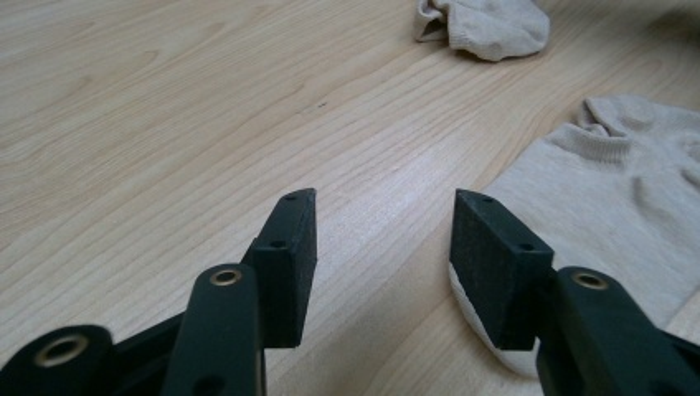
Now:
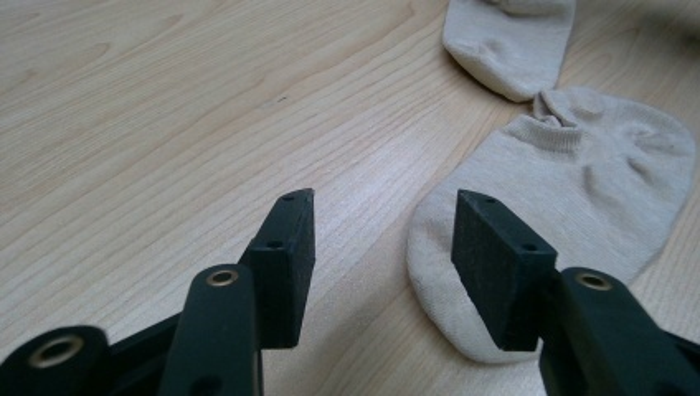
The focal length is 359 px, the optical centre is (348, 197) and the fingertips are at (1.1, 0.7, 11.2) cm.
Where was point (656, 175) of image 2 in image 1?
out of view
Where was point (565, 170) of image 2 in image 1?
[613, 181]
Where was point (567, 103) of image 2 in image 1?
[614, 111]
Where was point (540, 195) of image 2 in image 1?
[586, 206]
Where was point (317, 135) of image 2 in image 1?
[357, 141]
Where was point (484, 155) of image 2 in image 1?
[526, 164]
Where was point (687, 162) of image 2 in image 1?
out of view
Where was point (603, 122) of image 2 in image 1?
[653, 132]
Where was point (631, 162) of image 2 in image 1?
[685, 174]
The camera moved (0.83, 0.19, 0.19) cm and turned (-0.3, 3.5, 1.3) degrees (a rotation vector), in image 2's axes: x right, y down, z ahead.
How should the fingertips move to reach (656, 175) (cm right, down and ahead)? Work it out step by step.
In image 1: out of view, so can't triangulate
Depth by eye ≈ 16.8 cm
Right of the camera ≈ 14.6 cm
Down from the camera ≈ -1.0 cm
Offset = (right, down, depth) − fingertips = (14.6, -1.0, 16.8) − (1.1, 0.7, 11.2) = (13.5, -1.7, 5.6) cm
Would closing now pinch that exact spot? no
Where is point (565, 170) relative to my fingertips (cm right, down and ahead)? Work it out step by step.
In image 1: (613, 181)
Lens distortion: small, but the shift is too small to rely on once the turn is undone
Depth by eye ≈ 16.7 cm
Right of the camera = (x − centre x) × depth / focal length = (565 − 348) × 16.7 / 359 = 10.1 cm
Down from the camera = (y − centre y) × depth / focal length = (170 − 197) × 16.7 / 359 = -1.3 cm
Offset = (right, down, depth) − fingertips = (10.1, -1.3, 16.7) − (1.1, 0.7, 11.2) = (9.0, -2.0, 5.5) cm
Would closing now pinch that exact spot? no
